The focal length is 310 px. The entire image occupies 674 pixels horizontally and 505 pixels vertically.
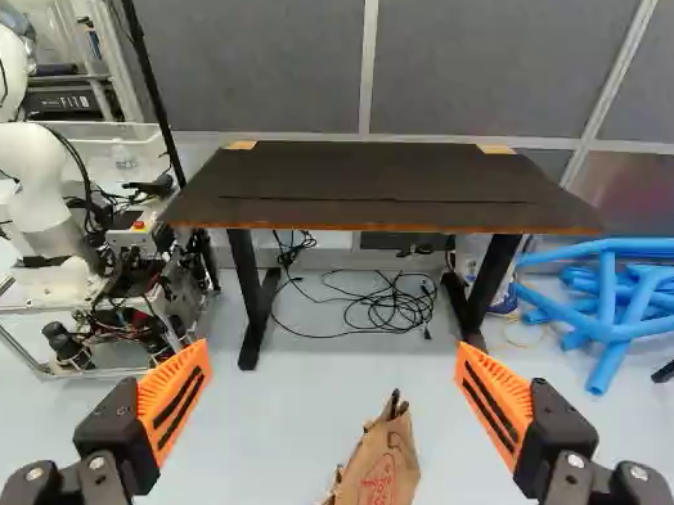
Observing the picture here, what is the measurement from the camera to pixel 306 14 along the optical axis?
3.507 feet

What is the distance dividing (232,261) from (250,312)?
513 mm

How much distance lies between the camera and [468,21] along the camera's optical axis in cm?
106.7

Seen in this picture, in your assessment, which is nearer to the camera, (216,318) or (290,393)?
(290,393)

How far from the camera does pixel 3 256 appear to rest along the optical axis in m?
1.713

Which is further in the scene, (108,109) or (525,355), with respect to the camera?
(108,109)

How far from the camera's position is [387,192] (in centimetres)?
88.5

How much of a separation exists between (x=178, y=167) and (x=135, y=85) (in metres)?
0.406

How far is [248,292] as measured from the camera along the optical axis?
3.691 ft

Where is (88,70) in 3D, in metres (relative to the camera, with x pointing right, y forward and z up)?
(-2.212, 2.813, 1.616)

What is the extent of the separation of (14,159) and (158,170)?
42.3cm

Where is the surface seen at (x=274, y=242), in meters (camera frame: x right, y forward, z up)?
(-0.312, 1.539, 0.048)

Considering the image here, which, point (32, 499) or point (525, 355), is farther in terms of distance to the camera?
point (525, 355)

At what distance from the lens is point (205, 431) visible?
0.932 metres

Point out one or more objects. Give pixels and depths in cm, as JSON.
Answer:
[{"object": "brown paper bag", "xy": [378, 499], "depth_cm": 64.8}, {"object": "dark-topped table", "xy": [362, 210], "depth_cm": 79.4}]

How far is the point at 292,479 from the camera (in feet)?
2.698

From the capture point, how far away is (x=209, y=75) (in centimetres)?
115.8

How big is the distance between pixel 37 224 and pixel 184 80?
0.715 meters
